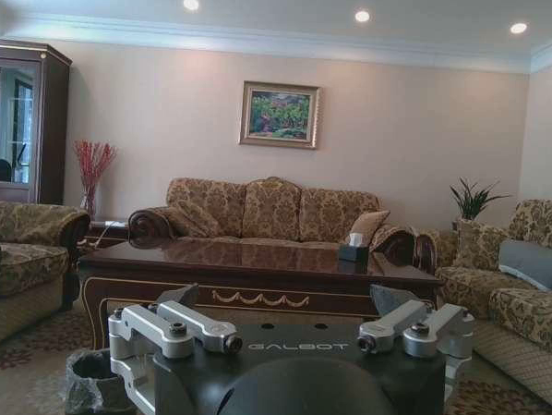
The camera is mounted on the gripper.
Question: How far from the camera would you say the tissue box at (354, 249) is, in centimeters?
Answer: Approximately 200.5 cm.

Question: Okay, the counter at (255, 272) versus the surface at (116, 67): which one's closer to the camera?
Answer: I'd say the counter at (255, 272).

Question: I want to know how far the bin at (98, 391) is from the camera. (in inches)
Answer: Its depth is about 40.6 in.

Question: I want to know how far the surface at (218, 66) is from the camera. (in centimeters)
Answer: The surface at (218, 66) sits about 367.2 cm away.

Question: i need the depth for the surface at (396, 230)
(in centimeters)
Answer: I'd say 279.2 cm.

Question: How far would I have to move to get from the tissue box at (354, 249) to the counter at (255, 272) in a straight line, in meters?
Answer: Somewhere around 0.641 m.

